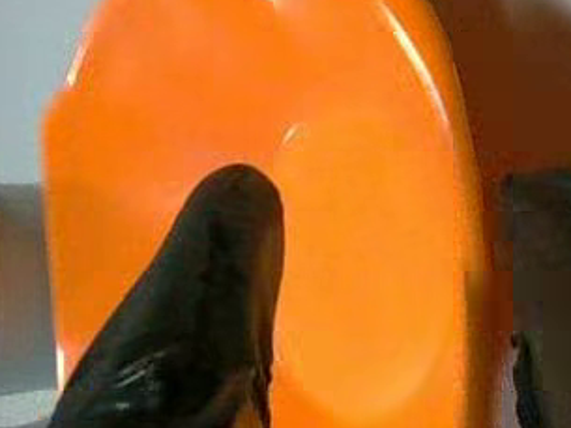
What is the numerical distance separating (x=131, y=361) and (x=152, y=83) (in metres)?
0.197

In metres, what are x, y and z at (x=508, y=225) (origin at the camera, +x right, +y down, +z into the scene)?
(0.028, 0.001, 0.095)

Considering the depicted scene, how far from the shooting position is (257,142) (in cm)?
24.4

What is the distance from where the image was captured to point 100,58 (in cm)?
25.6

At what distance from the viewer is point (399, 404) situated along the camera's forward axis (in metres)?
0.198

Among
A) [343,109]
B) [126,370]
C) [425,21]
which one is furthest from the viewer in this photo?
[343,109]

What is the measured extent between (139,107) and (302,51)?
70 mm

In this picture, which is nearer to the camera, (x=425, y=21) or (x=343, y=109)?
(x=425, y=21)

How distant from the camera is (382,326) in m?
0.207

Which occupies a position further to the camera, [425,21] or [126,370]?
[425,21]

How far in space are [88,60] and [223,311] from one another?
0.204 m

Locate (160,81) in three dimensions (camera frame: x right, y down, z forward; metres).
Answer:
(-0.042, -0.045, 0.253)

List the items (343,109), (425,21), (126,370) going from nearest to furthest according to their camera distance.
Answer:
(126,370)
(425,21)
(343,109)

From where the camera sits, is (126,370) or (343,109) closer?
(126,370)

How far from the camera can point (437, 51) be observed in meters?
0.127

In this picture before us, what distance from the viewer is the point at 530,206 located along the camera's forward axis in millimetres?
90

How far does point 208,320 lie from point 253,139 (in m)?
0.176

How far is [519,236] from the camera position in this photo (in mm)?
90

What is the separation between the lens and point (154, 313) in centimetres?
7.3

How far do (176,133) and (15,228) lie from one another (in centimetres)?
9.3

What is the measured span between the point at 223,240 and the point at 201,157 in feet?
0.578

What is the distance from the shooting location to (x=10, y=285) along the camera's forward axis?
0.301 metres

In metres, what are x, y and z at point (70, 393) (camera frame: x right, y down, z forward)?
(-0.019, 0.015, 0.070)
